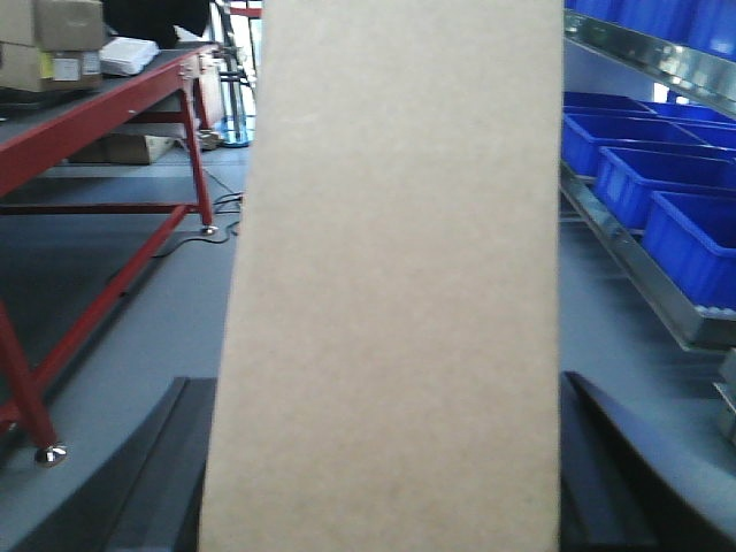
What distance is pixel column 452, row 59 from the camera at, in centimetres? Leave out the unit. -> 8
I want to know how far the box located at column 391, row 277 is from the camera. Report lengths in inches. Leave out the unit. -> 3
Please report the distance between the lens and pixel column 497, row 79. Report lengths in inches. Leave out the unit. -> 3
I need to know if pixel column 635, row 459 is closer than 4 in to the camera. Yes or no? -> yes
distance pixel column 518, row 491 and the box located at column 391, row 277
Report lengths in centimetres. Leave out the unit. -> 3
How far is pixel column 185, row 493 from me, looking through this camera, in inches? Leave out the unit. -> 3
